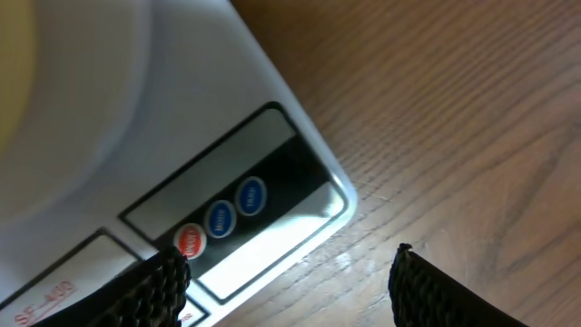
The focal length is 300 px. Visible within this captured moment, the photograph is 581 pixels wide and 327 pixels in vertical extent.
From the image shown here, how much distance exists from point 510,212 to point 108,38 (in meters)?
0.194

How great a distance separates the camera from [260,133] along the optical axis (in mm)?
103

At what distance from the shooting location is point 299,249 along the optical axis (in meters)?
0.122

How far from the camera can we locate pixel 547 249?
169mm

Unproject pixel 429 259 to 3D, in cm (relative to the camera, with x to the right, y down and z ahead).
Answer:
(7.2, 5.0, 15.4)

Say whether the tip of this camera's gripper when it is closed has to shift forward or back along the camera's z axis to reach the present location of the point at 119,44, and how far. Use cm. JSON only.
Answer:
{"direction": "back", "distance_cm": 1.7}

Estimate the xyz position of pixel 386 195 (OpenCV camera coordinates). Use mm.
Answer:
(45, 15, 142)

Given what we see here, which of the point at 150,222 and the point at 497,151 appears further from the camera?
the point at 497,151

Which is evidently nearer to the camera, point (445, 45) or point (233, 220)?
point (233, 220)

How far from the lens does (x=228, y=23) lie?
94mm

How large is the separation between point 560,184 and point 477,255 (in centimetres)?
6.1

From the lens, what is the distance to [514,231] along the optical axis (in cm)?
16.1

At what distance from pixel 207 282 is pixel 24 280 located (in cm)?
5.9

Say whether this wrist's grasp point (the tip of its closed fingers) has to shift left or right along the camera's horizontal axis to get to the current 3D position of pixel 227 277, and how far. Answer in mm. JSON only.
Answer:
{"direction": "left", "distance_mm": 25}

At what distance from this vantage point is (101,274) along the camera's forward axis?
0.339 feet

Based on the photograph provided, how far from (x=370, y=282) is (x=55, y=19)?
0.157 m

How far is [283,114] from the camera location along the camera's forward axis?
103 mm

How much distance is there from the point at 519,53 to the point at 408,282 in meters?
0.126

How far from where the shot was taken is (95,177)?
3.68 inches

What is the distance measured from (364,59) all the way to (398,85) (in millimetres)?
20

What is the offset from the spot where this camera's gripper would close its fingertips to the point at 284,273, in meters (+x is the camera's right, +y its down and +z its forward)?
(-0.003, 0.019, 0.045)

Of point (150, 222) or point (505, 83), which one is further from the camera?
point (505, 83)

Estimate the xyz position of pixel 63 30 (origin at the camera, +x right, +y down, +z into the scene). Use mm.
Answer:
(-56, -32, 71)

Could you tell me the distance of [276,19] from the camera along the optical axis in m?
0.117

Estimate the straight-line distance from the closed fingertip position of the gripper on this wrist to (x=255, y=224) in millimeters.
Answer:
24
